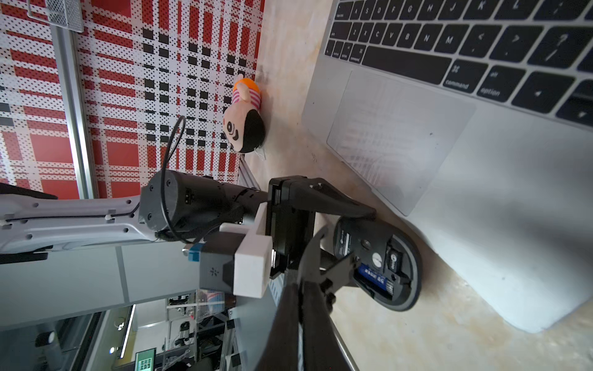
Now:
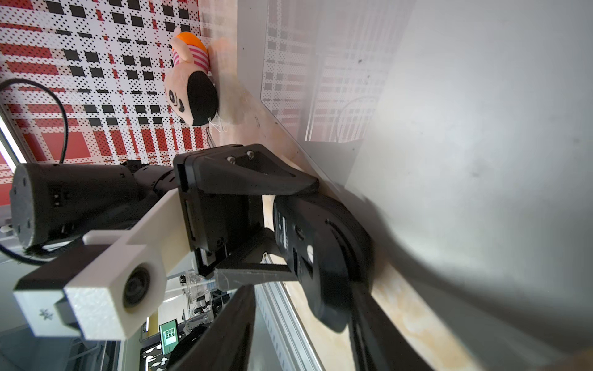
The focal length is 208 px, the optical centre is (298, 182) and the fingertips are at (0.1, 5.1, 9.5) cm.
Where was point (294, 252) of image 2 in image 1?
[355, 260]
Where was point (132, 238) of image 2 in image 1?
[257, 231]
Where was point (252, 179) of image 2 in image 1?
[331, 202]
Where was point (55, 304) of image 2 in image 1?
[223, 265]
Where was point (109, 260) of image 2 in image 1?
[252, 244]
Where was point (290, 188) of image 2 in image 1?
[357, 212]
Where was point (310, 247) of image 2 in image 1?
[376, 254]
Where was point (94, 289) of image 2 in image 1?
[254, 257]
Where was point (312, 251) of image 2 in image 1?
[379, 256]
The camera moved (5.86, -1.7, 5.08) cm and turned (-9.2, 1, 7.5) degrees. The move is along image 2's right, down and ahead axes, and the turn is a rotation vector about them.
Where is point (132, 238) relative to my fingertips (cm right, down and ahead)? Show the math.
In image 1: (257, 231)
Lens distortion: small
With the camera's turn undone = (257, 231) rotated by (9.2, -1, -7.5) degrees = (259, 202)
Parallax in x = 259 − 132 = 127 px
Pixels from centre = 259 − 298 = -39 px
Depth = (focal length × move right − pixels from centre × move ahead) ÷ parallax = (208 × 5.86 − (-39) × 5.08) ÷ 127 = (1218.88 − (-198.12)) ÷ 127 = 1417 ÷ 127 = 11.2 cm
Right of the camera ≈ -9.0 cm
Down from the camera ≈ 2.8 cm
From the fingertips = (right, down, depth) − fingertips = (-9.0, 2.8, 11.2) − (0.1, 5.1, 9.5) = (-9.1, -2.3, 1.7) cm
Between the fingers? no
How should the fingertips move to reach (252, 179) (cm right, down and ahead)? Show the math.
In image 1: (331, 202)
Lens distortion: small
With the camera's turn undone = (331, 202) rotated by (9.2, -1, -7.5) degrees = (327, 164)
Parallax in x = 327 − 252 = 75 px
Pixels from centre = 327 − 298 = 29 px
Depth = (focal length × move right − pixels from centre × move ahead) ÷ parallax = (208 × 5.86 − 29 × 5.08) ÷ 75 = (1218.88 − 147.32) ÷ 75 = 1071.56 ÷ 75 = 14.3 cm
Right of the camera = (x − centre x) × depth ÷ focal length = (252 − 298) × 14.3 ÷ 208 = -3.2 cm
Down from the camera = (y − centre y) × depth ÷ focal length = (179 − 182) × 14.3 ÷ 208 = -0.2 cm
From the fingertips = (right, down, depth) − fingertips = (-3.2, -0.2, 14.3) − (0.1, 5.1, 9.5) = (-3.3, -5.3, 4.8) cm
Between the fingers? no
